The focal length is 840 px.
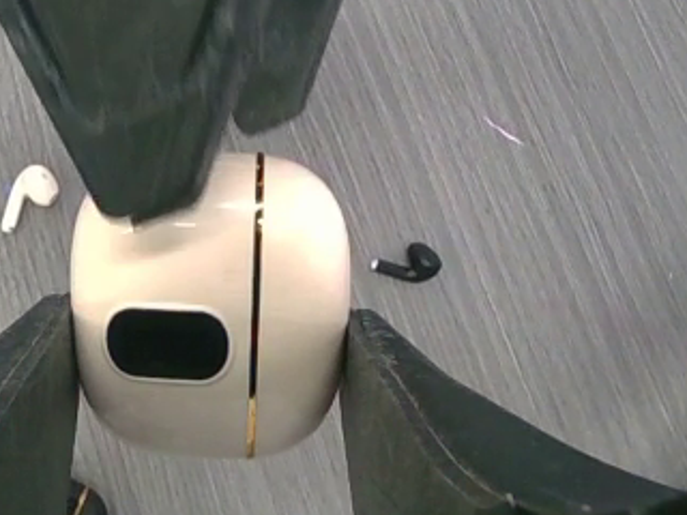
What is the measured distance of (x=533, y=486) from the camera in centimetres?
7.3

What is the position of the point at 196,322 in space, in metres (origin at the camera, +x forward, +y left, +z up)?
(0.124, 0.022, -0.010)

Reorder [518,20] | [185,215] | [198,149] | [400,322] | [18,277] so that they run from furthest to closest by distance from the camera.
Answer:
[518,20], [400,322], [18,277], [185,215], [198,149]

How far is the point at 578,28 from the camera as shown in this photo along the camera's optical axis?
0.482m

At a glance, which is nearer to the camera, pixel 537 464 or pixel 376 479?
pixel 537 464

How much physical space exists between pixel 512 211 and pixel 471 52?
3.50 inches

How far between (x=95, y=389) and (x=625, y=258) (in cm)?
36.6

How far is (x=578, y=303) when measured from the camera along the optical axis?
43.0 centimetres

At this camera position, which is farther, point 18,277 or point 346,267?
point 18,277

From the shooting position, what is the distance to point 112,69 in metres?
0.094

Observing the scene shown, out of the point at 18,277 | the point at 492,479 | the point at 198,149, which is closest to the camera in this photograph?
the point at 492,479

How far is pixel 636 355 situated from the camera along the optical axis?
1.420 ft

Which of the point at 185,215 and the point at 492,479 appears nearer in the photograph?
the point at 492,479

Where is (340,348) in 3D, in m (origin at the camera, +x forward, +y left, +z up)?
(0.134, 0.001, -0.014)

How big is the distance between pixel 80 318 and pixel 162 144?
0.041 meters

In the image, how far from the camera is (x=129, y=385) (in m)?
0.128

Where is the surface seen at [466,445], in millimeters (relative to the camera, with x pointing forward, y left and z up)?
(87, -12, -19)

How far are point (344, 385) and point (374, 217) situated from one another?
27.3cm

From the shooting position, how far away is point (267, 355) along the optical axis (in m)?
0.129

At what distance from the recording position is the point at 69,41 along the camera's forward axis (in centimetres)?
9.3

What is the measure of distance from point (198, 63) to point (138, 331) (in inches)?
1.87

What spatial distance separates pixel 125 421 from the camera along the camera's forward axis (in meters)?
0.133
